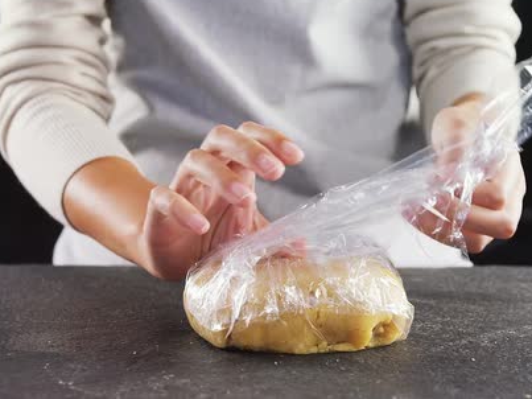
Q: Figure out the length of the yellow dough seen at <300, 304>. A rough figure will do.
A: 134 mm.
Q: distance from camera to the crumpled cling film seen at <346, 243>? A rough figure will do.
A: 877 mm.
